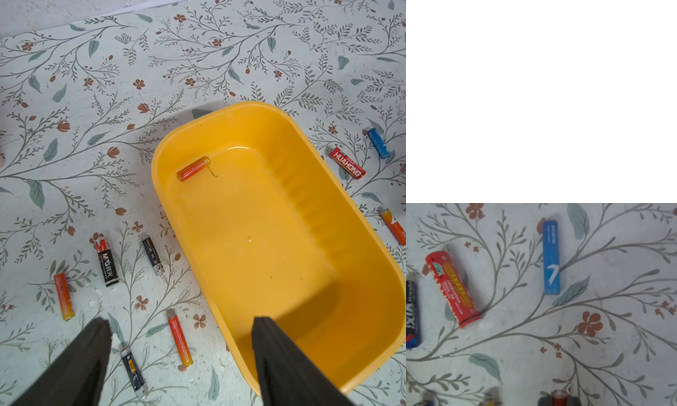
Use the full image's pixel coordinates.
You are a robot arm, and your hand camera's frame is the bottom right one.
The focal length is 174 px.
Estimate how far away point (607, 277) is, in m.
0.11
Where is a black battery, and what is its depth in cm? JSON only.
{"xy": [406, 314], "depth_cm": 11.3}
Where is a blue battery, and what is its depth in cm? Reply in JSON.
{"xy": [551, 258], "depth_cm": 10.7}
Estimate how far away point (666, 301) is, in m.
0.11
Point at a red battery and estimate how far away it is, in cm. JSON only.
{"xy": [453, 288], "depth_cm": 10.7}
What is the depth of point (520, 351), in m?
0.12
